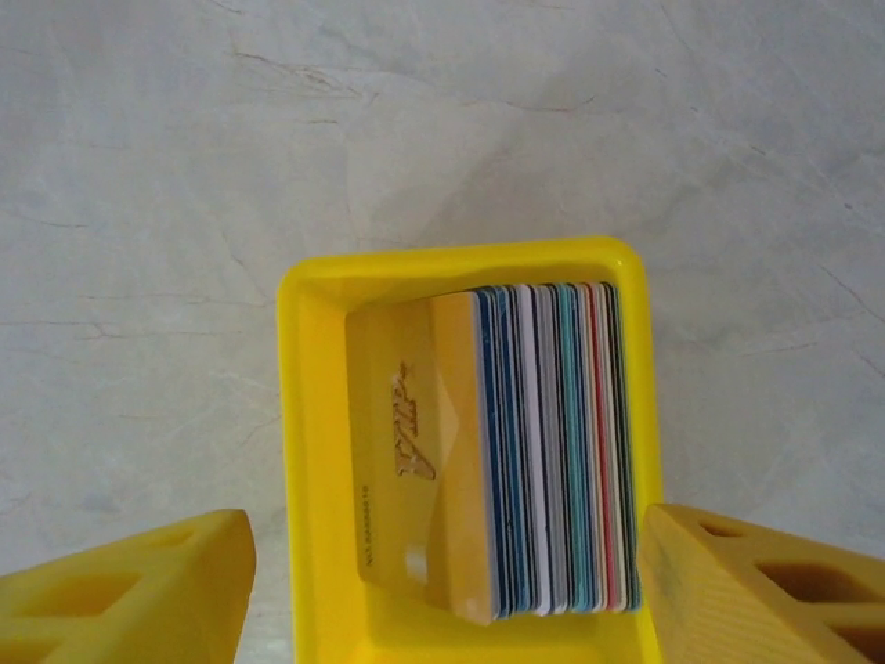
Operator: Sighting down the gripper, is the small yellow tray at pixel 311,457 within 20 millimeters of that line? Return JSON.
Robot: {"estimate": false}
Operator: Are my fingertips within 84 millimeters of the coloured plastic credit cards at pixel 539,443? Return JSON.
Robot: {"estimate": true}
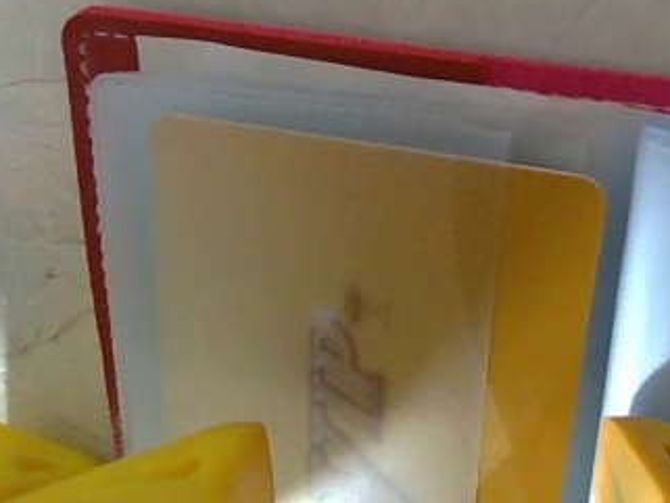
Operator: Sighting down the gripper, is the yellow credit card at pixel 543,343 within 32 millimeters of that line? Return JSON.
Robot: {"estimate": true}
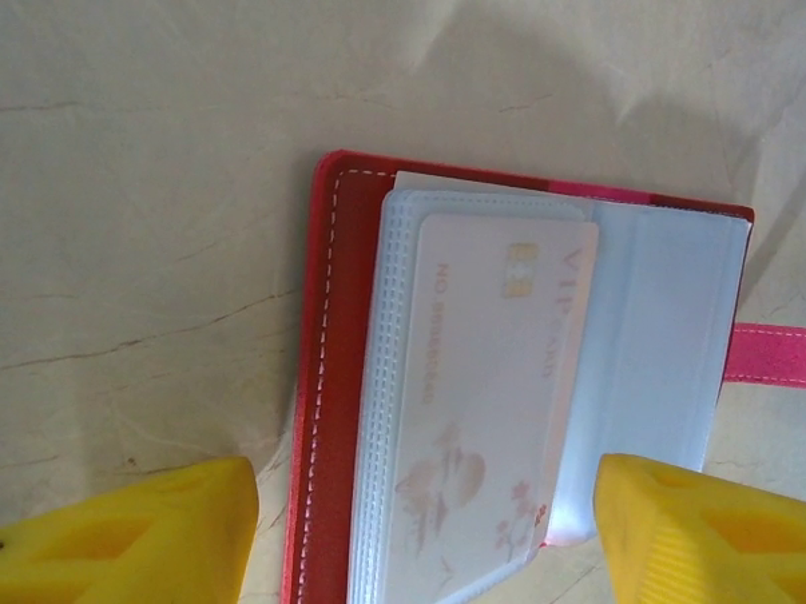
Operator: Sighting down the gripper, is the pale pink card at pixel 495,365 within 30 millimeters of that line? Return JSON.
Robot: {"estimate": true}
